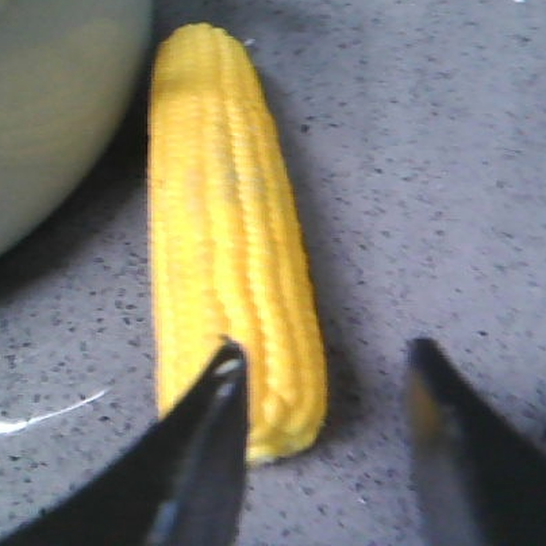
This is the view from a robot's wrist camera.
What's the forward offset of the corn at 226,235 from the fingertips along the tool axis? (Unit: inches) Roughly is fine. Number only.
3
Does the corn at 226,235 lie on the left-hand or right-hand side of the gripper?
left
